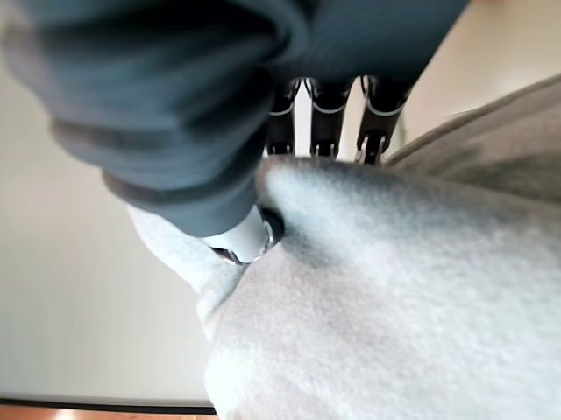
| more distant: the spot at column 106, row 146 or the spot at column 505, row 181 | The spot at column 505, row 181. |
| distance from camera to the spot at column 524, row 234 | 7.8 cm. |
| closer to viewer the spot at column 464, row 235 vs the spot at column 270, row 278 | The spot at column 464, row 235. |
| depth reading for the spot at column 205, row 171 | 6.7 cm. |
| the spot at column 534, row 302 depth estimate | 7.6 cm. |
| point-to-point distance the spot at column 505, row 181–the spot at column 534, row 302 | 3.8 cm. |
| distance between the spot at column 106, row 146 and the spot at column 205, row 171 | 2.1 cm. |
